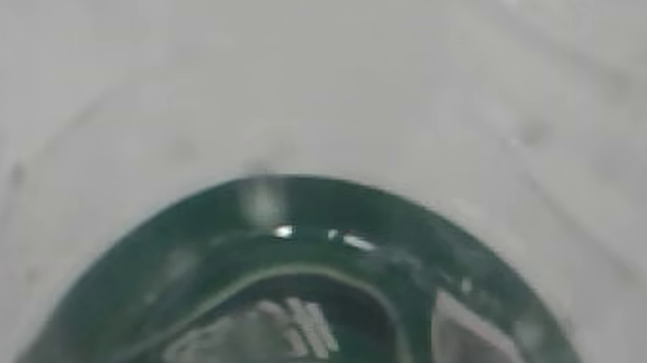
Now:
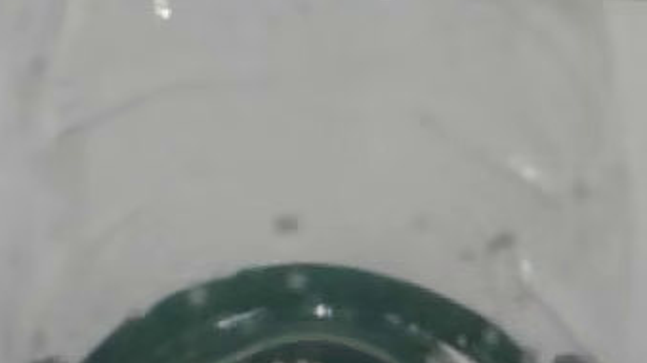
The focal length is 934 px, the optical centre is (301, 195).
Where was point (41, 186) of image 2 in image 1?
out of view
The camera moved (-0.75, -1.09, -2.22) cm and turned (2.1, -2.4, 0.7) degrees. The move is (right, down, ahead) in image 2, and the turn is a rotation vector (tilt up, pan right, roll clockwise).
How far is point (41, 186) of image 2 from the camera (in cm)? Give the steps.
Same point in image 1: out of view, so can't triangulate
Depth ≈ 30.2 cm
